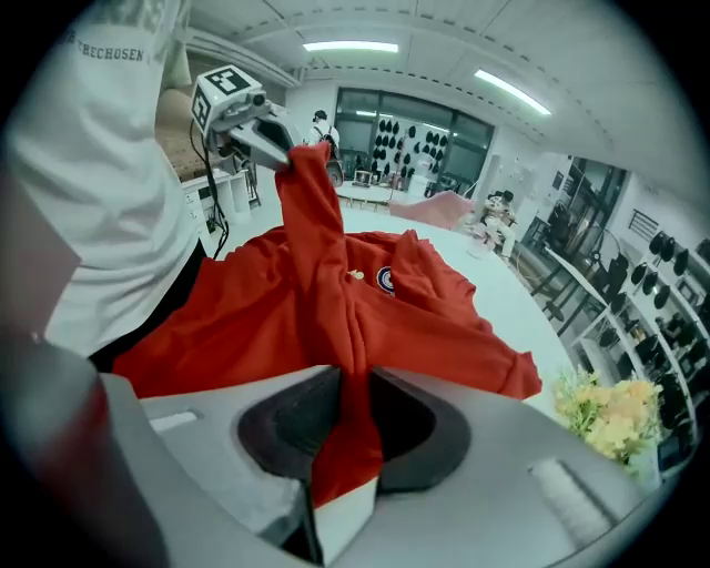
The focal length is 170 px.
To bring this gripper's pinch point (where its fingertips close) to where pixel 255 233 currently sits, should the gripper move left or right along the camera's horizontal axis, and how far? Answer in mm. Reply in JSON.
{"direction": "left", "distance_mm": 1289}

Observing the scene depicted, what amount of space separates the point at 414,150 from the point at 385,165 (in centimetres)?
76.0

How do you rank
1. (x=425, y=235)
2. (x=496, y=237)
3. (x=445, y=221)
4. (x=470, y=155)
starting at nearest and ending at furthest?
(x=496, y=237) < (x=425, y=235) < (x=445, y=221) < (x=470, y=155)

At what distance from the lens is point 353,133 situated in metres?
3.117

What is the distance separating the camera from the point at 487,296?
26.7 centimetres

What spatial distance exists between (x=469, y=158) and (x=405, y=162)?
1539 millimetres

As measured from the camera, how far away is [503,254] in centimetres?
247.7

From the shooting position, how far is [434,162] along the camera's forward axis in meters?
3.140

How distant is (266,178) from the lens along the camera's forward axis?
2558mm

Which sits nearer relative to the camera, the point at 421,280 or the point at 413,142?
the point at 421,280

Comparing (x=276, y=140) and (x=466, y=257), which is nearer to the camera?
(x=276, y=140)

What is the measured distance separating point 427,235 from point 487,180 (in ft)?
13.482

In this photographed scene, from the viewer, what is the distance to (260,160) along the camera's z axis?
16.7 cm

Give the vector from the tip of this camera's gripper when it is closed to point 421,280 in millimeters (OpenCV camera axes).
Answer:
(92, -60, 101)

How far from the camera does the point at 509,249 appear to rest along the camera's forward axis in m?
2.389

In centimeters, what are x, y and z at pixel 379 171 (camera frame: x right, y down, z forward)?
(59.8, -273.4, 355.7)

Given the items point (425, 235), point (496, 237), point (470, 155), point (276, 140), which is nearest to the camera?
point (276, 140)

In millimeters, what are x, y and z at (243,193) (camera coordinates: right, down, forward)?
(-1618, -1331, 1996)

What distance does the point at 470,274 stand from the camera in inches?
12.45

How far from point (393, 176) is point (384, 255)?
4.288m

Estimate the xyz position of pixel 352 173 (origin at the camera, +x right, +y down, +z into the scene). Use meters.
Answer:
(-0.070, -2.766, 3.710)

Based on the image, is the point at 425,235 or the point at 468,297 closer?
the point at 468,297

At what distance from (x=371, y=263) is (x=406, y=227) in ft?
0.929

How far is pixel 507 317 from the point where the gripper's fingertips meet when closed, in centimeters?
29.8

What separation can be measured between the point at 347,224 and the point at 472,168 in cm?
458.4

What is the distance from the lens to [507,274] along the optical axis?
0.343 m
